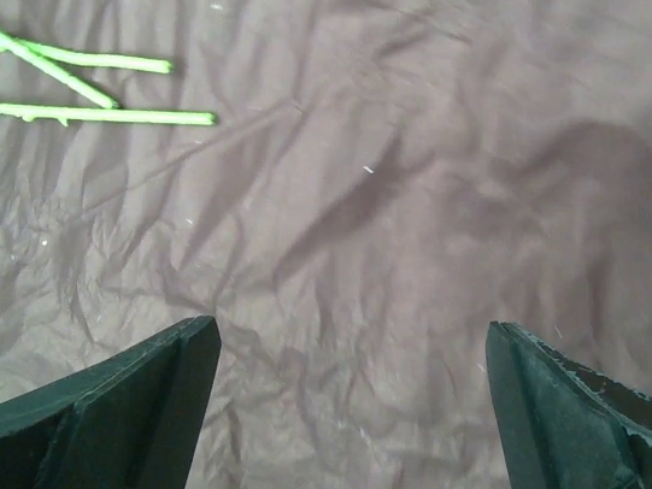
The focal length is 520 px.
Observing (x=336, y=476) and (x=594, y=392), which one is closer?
(x=594, y=392)

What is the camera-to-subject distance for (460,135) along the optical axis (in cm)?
19.3

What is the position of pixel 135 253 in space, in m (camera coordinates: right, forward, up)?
(-0.090, 0.258, -0.004)

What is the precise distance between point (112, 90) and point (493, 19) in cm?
16.7

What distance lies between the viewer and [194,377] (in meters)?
0.134

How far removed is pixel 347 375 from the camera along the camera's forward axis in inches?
9.24

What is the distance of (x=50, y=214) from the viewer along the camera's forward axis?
0.270 meters

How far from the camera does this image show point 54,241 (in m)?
0.272

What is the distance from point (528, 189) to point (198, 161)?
0.461ft

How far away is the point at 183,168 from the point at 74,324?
0.106 meters

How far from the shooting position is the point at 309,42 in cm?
20.6

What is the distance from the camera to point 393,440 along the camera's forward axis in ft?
0.769

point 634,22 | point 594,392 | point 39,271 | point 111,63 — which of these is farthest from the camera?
point 39,271

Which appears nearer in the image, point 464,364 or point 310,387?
point 464,364

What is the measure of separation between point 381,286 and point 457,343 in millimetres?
40

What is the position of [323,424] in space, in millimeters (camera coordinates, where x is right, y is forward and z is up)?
(-1, 246, -85)

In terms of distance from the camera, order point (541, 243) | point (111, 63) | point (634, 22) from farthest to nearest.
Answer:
1. point (111, 63)
2. point (541, 243)
3. point (634, 22)

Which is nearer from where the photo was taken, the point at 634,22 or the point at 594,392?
the point at 594,392

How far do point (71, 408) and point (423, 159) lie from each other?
15.1 centimetres

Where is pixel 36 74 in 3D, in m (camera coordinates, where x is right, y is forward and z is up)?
(-0.133, 0.253, 0.079)

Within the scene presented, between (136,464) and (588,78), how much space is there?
17.7 centimetres

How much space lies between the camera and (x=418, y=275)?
0.212 metres

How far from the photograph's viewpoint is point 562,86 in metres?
0.177
